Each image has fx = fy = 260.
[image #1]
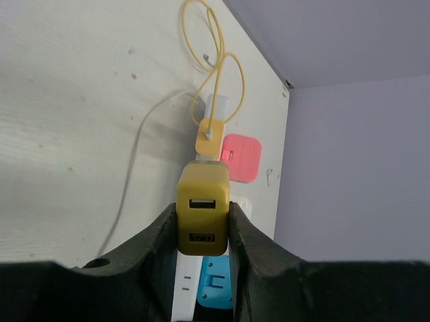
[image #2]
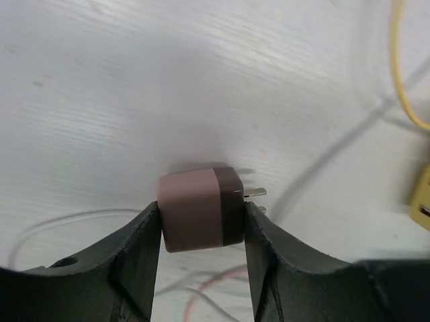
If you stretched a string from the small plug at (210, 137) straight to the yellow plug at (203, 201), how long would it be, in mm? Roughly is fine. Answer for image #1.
181 mm
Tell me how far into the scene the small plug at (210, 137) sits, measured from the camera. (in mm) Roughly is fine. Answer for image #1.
296 mm
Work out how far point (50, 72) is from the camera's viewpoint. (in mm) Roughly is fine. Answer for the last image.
135 mm
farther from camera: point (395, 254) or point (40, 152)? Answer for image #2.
point (395, 254)
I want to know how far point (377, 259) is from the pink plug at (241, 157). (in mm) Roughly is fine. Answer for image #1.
515 mm
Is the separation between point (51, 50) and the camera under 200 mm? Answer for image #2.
yes
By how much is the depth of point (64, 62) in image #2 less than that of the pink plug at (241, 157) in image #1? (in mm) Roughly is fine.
222 mm
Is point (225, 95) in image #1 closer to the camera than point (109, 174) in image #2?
no
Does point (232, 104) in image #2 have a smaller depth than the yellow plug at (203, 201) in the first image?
no
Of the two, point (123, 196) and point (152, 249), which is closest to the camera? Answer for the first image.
point (152, 249)
